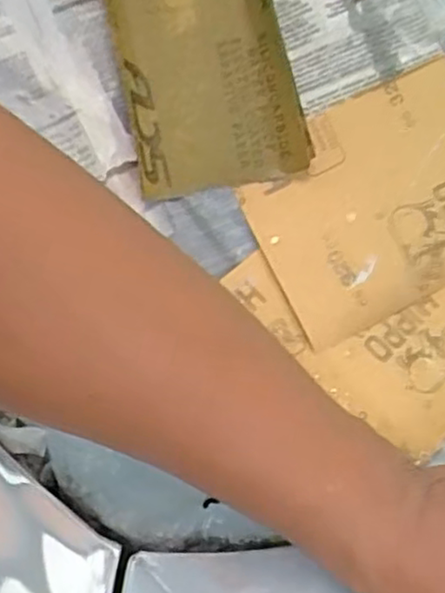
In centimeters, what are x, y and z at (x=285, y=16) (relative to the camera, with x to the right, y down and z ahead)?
(3.3, -14.6, 37.5)

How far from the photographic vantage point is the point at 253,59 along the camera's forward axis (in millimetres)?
371

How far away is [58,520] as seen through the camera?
0.310 m

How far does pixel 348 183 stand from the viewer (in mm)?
375

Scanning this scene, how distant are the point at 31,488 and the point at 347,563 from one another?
0.146 m

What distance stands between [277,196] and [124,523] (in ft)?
0.607

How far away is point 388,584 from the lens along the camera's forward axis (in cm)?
26.7

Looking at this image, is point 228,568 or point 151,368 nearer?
point 151,368

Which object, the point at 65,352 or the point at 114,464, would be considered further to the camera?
the point at 114,464

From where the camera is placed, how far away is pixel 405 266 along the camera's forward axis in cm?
36.9

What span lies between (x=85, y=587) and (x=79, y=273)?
0.172 metres

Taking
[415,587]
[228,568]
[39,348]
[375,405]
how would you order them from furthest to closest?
[375,405] > [228,568] > [415,587] > [39,348]

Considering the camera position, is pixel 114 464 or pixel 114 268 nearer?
pixel 114 268

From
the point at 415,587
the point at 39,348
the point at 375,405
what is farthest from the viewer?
the point at 375,405

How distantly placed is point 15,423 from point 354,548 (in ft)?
0.578

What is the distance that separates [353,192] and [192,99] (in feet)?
0.317

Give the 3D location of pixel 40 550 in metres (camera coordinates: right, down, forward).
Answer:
(-0.082, 0.115, 0.308)

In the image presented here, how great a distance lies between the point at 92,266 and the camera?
0.201 metres

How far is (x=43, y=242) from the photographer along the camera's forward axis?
0.194m

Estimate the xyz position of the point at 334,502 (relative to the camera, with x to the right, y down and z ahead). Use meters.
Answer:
(0.042, 0.078, 0.256)

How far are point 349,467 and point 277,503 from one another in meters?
0.034

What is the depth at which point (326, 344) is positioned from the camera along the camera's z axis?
1.189ft

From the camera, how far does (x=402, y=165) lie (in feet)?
1.242
